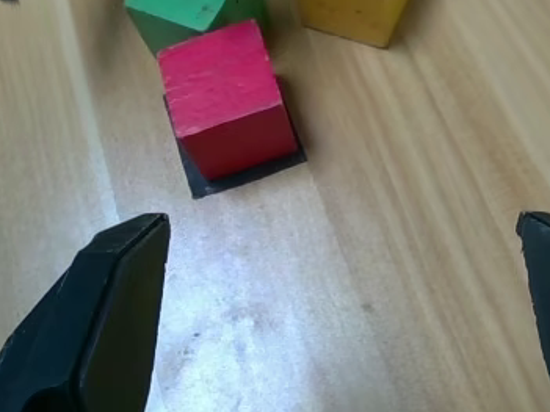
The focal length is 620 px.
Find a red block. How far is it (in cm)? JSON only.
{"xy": [223, 94], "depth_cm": 22.1}
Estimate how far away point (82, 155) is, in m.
0.267
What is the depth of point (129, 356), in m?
0.098
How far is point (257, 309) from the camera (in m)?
0.232
